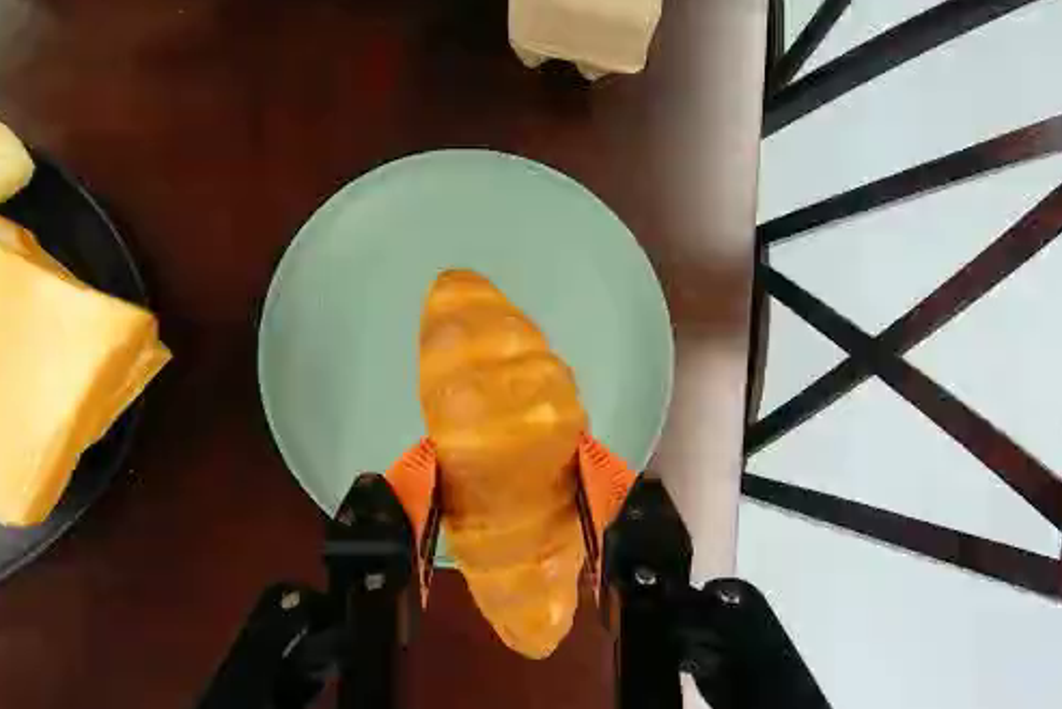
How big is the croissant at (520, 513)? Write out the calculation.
True size: about 13.5 cm
Edge pixels: (480, 277), (545, 653)
Size in the image = sqrt((545 - 480)^2 + (653 - 277)^2) = 382 px
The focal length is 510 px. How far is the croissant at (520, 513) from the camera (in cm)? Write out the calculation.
Distance from the camera = focal length * true size / size in the image = 510 * 13.5 / 382 = 18.0 cm
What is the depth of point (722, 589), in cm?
12.3
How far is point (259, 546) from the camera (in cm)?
29.0
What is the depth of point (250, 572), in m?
0.29
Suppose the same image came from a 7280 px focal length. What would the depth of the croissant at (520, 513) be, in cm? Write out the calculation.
Distance from the camera = focal length * true size / size in the image = 7280 * 13.5 / 382 = 257.3 cm
